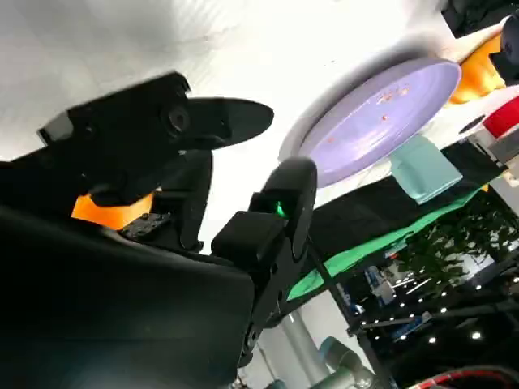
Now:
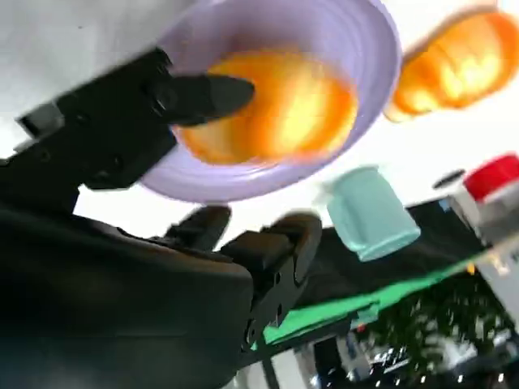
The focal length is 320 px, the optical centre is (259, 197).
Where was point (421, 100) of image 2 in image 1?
[467, 95]
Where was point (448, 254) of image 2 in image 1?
[469, 181]
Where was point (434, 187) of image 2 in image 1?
[460, 132]
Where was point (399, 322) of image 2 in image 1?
[418, 247]
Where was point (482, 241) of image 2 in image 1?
[497, 163]
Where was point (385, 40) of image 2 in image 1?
[451, 73]
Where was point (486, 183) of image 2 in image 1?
[504, 122]
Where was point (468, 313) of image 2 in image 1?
[482, 226]
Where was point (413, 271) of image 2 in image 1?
[441, 201]
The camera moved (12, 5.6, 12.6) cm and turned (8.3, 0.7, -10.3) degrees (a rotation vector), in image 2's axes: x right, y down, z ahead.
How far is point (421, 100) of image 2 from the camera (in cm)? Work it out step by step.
Same point in image 1: (467, 95)
Lens distortion: small
With the camera's turn undone = (467, 95) rotated by (-8.3, -0.7, 10.3) degrees = (466, 181)
Parallax in y = 181 - 100 = 81 px
Pixels from centre = 181 - 197 = -16 px
Depth = (focal length * move down - pixels from centre * move ahead) / parallax = (320 * 5.6 - (-16) * 12.6) / 81 = (1792 - (-201.6)) / 81 = 1993.6 / 81 = 24.6 cm
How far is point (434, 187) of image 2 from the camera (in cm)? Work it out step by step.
Same point in image 1: (460, 132)
Lens distortion: small
With the camera's turn undone = (460, 132) rotated by (-8.3, -0.7, 10.3) degrees = (457, 215)
Parallax in y = 215 - 187 = 28 px
Pixels from centre = 215 - 197 = 18 px
Depth = (focal length * move down - pixels from centre * move ahead) / parallax = (320 * 5.6 - 18 * 12.6) / 28 = (1792 - 226.8) / 28 = 1565.2 / 28 = 55.9 cm
